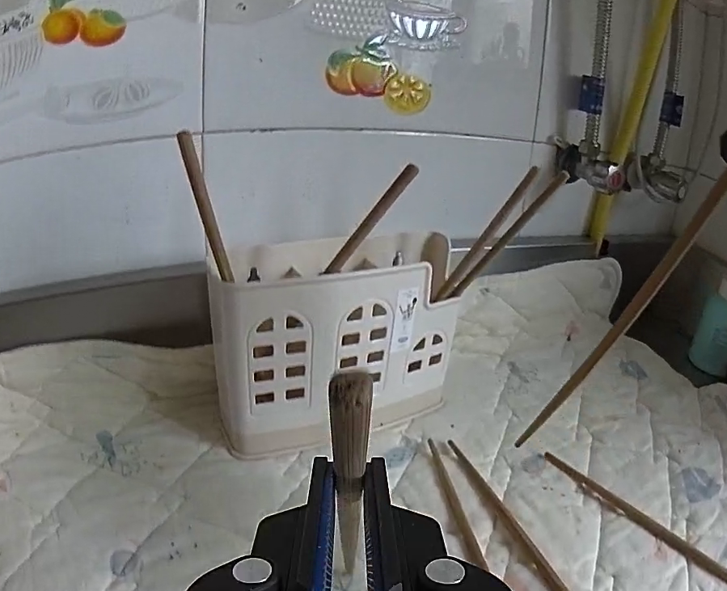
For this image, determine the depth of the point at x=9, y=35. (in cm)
26.3 centimeters
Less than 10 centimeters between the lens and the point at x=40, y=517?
no
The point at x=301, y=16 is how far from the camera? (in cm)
35.5 centimeters
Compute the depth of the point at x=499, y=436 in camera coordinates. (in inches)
15.7 inches
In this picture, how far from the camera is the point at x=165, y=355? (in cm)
37.2 centimeters
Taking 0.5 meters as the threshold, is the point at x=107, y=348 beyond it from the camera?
no
